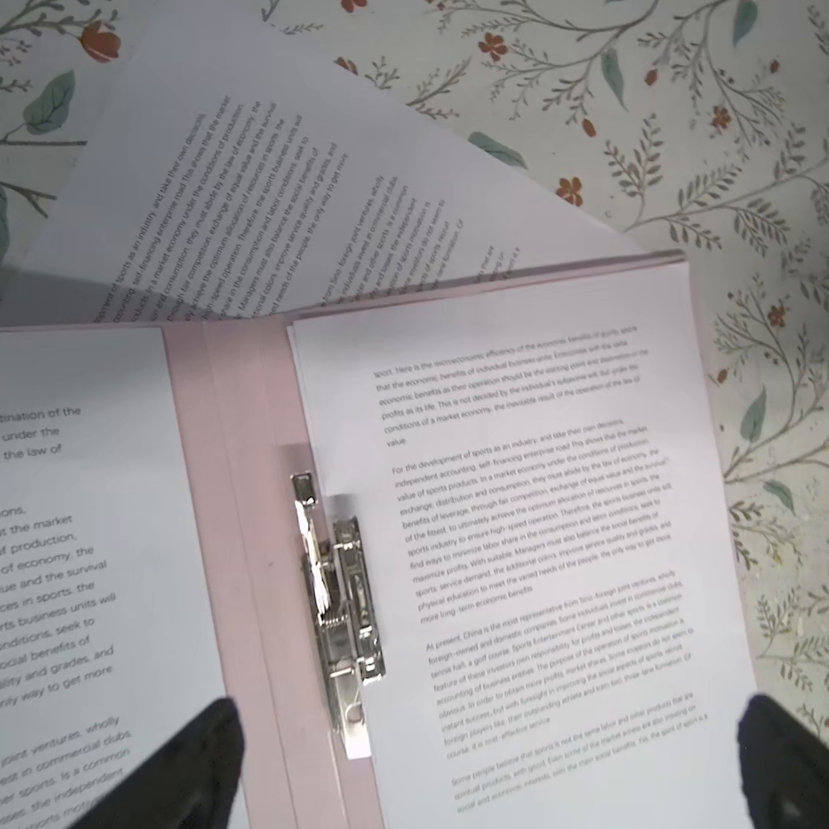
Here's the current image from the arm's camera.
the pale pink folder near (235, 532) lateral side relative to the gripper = left
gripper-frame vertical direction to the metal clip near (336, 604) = down
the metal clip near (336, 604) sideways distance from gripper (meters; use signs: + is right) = -0.070
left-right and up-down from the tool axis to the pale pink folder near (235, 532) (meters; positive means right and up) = [-0.115, -0.053]
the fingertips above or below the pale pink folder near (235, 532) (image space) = below
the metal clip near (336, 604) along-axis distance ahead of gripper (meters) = 0.121
